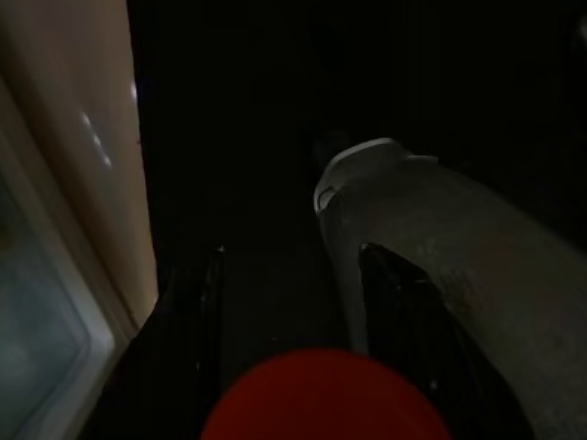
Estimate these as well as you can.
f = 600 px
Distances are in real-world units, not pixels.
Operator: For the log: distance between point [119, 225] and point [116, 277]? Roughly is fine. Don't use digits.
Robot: Sixty-one millimetres
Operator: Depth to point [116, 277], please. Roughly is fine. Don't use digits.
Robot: Six hundred seventy-one millimetres
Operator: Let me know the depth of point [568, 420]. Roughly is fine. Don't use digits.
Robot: One hundred eleven millimetres
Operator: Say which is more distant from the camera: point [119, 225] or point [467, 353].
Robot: Point [119, 225]
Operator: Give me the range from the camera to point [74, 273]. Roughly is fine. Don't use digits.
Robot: Six hundred twenty-eight millimetres
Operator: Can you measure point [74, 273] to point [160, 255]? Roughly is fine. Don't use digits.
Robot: Ninety-five millimetres
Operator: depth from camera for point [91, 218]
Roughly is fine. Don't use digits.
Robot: Six hundred fifty-seven millimetres
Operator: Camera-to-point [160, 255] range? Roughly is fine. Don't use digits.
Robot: Six hundred sixty-six millimetres
